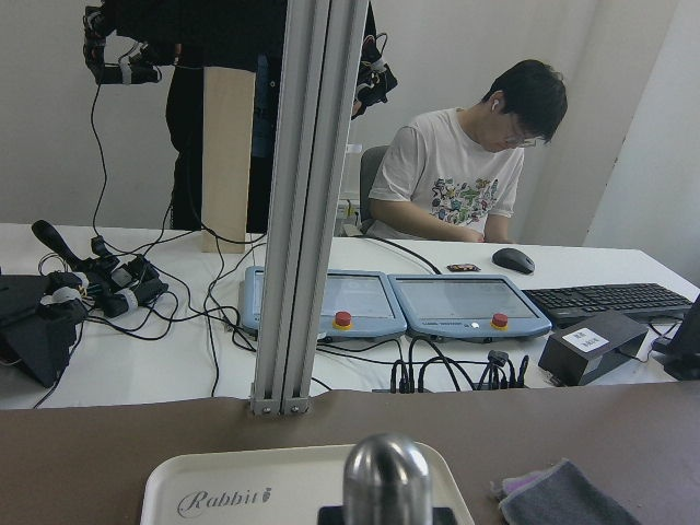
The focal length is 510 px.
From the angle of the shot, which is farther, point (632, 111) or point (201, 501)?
point (632, 111)

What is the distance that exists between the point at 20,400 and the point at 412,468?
72.6cm

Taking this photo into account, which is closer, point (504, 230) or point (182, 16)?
point (182, 16)

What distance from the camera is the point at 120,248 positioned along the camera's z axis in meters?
1.103

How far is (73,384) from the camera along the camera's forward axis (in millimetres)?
732

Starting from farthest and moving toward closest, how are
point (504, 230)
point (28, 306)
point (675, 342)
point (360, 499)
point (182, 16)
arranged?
point (504, 230) → point (182, 16) → point (675, 342) → point (28, 306) → point (360, 499)

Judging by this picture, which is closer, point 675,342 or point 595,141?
point 675,342

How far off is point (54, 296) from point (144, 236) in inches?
16.20

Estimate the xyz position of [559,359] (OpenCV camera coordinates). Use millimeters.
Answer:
(376, 169, 916)

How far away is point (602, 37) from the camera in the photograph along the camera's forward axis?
84.12 inches

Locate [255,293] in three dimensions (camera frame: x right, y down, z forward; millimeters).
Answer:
(-182, 54, 972)

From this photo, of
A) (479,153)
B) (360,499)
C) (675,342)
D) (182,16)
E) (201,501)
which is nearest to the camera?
(360,499)

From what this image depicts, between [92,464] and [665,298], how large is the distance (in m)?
1.273

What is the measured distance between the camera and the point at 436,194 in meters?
1.635

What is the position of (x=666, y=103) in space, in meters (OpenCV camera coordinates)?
(1.264, -0.649, 2.027)

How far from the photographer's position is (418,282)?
1113 mm

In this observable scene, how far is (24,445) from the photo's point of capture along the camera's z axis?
50.4cm

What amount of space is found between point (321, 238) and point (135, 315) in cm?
54.6

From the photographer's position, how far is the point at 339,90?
0.434 metres

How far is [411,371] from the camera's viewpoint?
0.784 m

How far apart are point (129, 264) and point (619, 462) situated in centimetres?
84.4

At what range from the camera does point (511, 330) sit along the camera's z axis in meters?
0.977

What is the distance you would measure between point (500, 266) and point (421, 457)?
123.1 centimetres
